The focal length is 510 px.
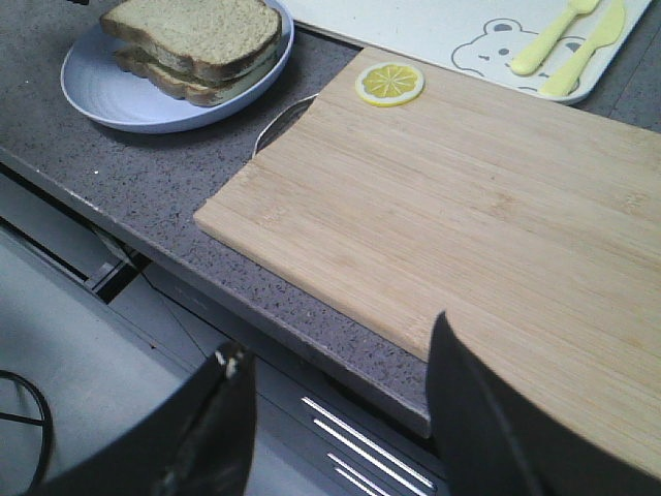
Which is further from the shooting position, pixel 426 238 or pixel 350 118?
pixel 350 118

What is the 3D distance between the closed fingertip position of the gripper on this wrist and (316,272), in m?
0.220

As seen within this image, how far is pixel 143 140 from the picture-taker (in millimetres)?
460

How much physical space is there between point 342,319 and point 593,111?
10.74 inches

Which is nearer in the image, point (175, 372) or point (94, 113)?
point (94, 113)

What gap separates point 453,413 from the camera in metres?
0.088

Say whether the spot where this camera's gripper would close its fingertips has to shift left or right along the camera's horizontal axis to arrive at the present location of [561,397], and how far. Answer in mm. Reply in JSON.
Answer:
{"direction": "right", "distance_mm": 121}

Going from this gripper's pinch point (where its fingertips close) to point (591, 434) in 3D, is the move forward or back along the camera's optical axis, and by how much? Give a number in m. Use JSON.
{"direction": "forward", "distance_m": 0.142}

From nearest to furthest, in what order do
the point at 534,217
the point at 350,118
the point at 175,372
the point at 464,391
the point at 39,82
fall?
the point at 464,391
the point at 534,217
the point at 350,118
the point at 39,82
the point at 175,372

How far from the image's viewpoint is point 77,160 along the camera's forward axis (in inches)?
17.87

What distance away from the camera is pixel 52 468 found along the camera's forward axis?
1146 millimetres

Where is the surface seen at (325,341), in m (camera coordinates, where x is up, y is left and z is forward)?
(-0.067, 0.001, 0.322)

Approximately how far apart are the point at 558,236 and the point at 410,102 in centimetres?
16.6

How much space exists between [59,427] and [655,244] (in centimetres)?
129.2

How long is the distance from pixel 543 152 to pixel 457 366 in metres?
0.322

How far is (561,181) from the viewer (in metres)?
0.357

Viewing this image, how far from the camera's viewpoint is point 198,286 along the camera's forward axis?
380mm

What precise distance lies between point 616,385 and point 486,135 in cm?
19.9

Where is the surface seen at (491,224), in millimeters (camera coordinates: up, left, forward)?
(8, -110, 342)

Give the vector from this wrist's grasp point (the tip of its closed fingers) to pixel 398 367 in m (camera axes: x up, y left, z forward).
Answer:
(-0.047, -0.040, 0.191)

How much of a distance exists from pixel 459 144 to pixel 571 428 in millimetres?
213

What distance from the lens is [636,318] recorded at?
11.47 inches

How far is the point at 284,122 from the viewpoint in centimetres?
44.6

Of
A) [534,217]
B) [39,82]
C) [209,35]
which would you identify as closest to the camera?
[534,217]

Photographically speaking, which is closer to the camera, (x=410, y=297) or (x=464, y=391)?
(x=464, y=391)

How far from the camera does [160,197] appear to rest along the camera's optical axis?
413 mm

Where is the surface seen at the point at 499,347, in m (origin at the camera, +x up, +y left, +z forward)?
(-0.064, -0.098, 0.291)
